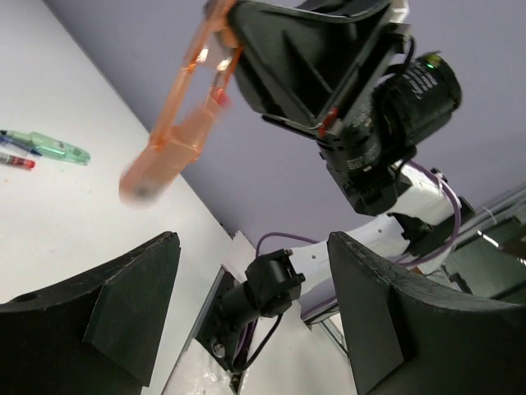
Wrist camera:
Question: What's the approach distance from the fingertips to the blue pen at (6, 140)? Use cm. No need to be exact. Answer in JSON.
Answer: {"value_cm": 21}

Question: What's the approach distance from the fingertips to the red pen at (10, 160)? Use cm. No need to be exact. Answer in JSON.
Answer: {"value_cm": 18}

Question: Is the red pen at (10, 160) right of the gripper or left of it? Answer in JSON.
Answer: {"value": "left"}

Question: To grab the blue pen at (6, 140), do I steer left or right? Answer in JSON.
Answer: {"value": "left"}

